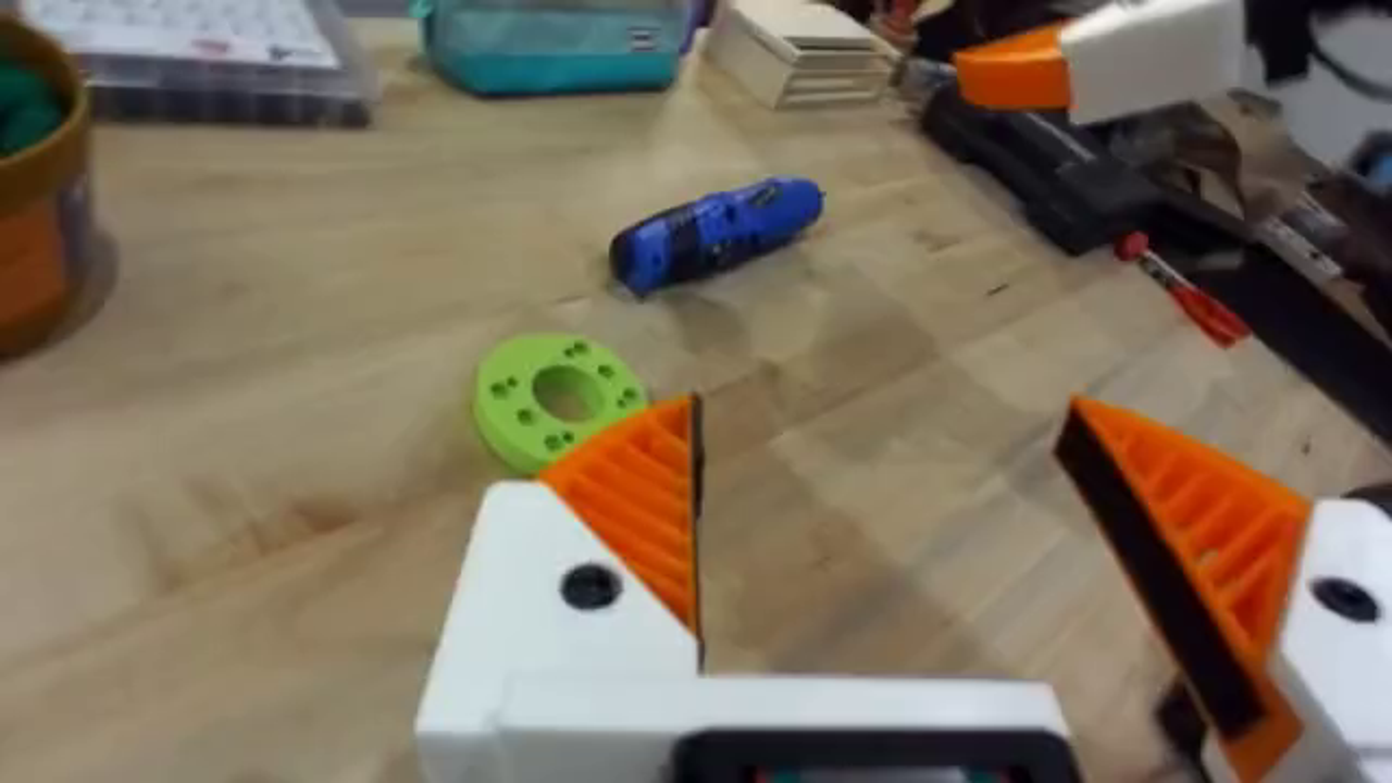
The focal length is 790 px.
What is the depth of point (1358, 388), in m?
0.899
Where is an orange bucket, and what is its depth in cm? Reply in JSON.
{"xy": [33, 196], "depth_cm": 27.9}
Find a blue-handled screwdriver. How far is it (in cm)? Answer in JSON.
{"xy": [718, 231], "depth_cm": 52.1}
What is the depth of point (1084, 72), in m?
0.291
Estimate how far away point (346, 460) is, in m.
0.352
